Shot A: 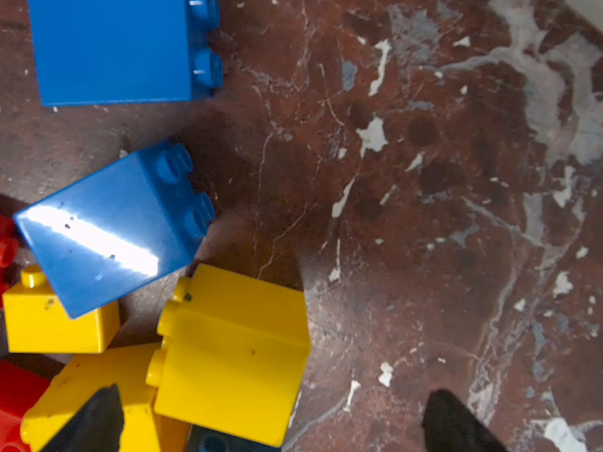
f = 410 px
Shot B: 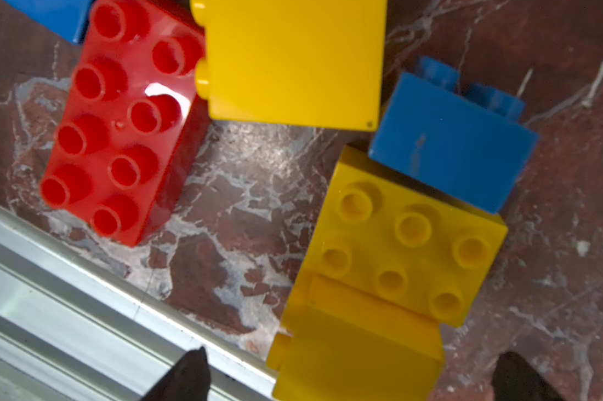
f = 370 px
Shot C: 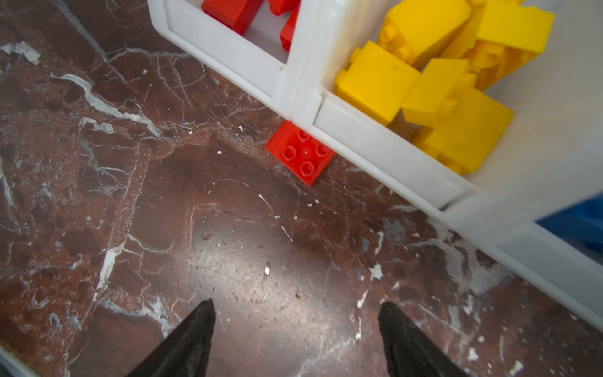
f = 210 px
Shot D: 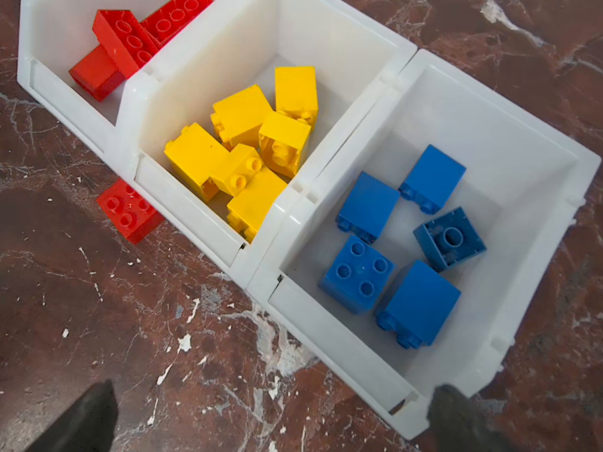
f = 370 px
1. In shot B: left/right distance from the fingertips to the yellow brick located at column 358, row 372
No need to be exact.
It comes to 4 mm to the right.
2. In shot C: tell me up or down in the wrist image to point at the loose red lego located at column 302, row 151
The answer is up.
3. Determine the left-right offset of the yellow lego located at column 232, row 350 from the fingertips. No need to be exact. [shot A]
9 mm to the left.
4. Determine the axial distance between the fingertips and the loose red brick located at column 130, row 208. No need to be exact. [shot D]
176 mm in the pointing direction.
